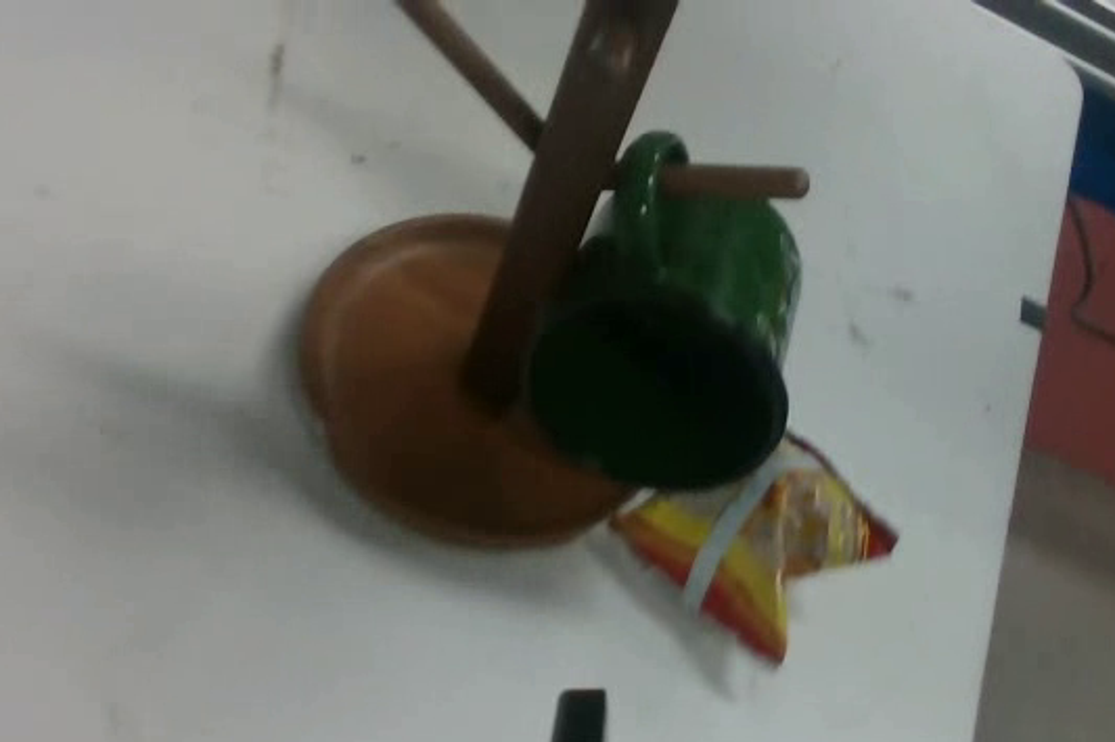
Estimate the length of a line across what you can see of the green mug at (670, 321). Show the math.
Physical span ≈ 7.7 cm
Endpoints: (571, 272), (781, 377)
Apparent span = √((781 − 571)² + (377 − 272)²) = 235 px
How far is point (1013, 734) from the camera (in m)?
1.210
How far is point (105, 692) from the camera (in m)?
0.413
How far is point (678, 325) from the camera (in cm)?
46.5
